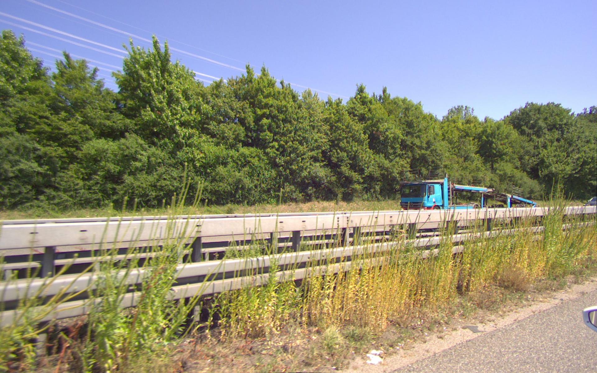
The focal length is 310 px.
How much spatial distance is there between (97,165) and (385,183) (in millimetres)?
28714

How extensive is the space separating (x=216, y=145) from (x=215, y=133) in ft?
5.20

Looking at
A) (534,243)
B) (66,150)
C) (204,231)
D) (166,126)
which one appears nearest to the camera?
(204,231)

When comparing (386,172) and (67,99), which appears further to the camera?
(386,172)

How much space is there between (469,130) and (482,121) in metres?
7.23

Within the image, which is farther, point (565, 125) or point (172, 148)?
point (565, 125)

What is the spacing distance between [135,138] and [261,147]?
1096cm

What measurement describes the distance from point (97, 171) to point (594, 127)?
92524 mm

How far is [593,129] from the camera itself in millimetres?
66863

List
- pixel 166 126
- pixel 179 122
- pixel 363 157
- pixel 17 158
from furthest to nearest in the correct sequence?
1. pixel 363 157
2. pixel 179 122
3. pixel 166 126
4. pixel 17 158

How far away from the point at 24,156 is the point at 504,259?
25831 mm

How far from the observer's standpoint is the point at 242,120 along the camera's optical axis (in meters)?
28.9

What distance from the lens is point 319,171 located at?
31410 mm

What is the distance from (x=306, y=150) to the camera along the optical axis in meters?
30.9

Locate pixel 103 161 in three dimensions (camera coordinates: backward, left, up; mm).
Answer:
(-22029, 14221, 1879)

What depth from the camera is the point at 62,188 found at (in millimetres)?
21042

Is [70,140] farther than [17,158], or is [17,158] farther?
[70,140]

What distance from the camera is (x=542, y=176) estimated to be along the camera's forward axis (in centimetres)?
5736

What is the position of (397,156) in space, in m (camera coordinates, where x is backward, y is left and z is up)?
(-41.08, -13.01, 4.15)

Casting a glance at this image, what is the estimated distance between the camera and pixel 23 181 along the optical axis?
19747 millimetres

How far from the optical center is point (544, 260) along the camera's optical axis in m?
5.63

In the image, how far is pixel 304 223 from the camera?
13.1 ft

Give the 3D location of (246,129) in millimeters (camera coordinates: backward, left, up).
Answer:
(-28729, 5126, 5356)
